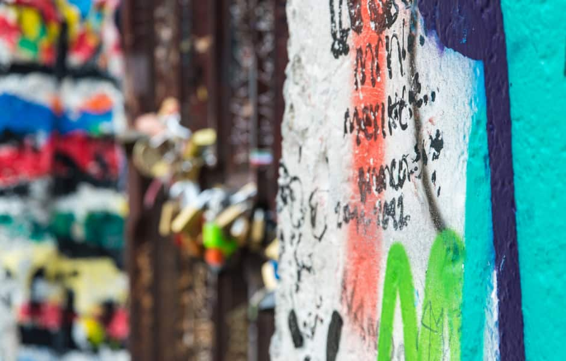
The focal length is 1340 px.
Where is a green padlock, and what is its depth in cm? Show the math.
Position in the image: (218, 239)
Edges: (202, 227), (233, 252)
Apparent size = sqrt((233 - 202)**2 + (252 - 227)**2) = 40 px
True size ~ 4.7 cm
Depth = focal length * true size / apparent size = 1340 * 4.7 / 40 = 157.4 cm
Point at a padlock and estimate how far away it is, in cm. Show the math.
Position in the image: (258, 229)
Edges: (255, 250), (260, 208)
Apparent size = sqrt((260 - 255)**2 + (250 - 208)**2) = 42 px
True size ~ 4.8 cm
Depth = focal length * true size / apparent size = 1340 * 4.8 / 42 = 153.1 cm
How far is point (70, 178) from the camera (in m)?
2.143
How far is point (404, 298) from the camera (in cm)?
93.6
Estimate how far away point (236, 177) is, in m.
1.649
